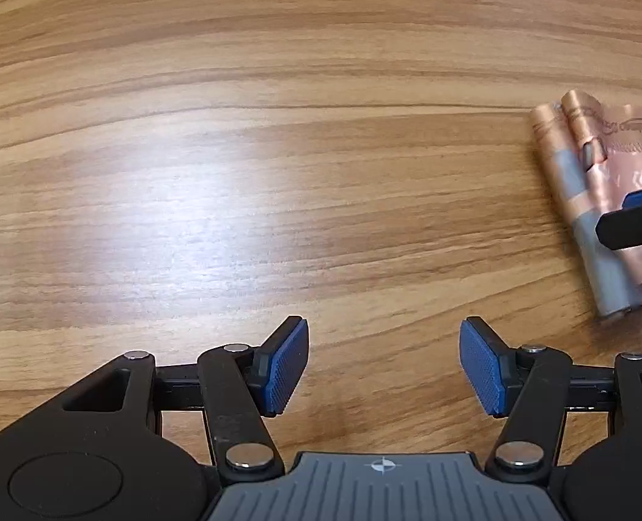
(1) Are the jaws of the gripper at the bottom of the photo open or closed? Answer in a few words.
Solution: They are open
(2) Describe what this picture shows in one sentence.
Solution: A black gripper with blue pads on its fingertips is over a wood-grain surface, with a pink and blue-grey rolled or folded item at the right being touched by another black tip.
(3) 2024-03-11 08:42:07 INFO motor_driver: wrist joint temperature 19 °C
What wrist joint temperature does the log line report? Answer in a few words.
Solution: 19 °C
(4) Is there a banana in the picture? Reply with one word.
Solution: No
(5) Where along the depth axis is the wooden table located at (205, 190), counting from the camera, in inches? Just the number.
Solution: 9.6
